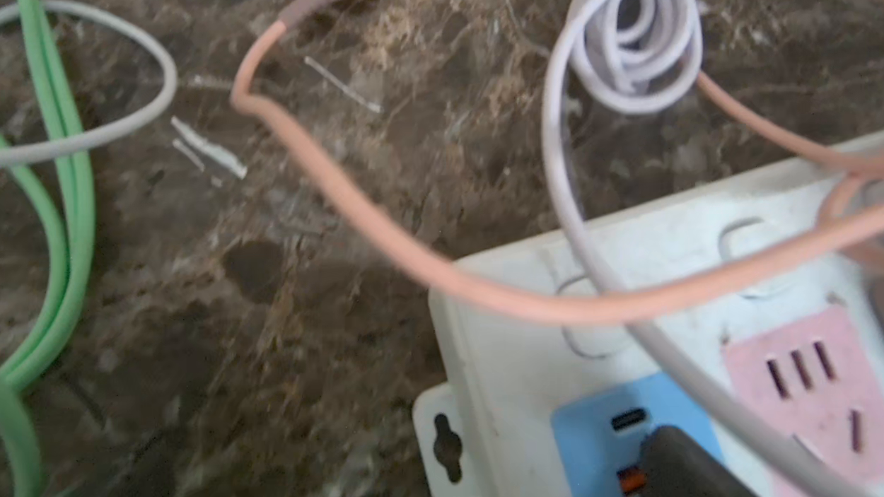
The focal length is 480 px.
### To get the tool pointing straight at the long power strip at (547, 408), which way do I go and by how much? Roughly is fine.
right 29 millimetres, then up 8 millimetres

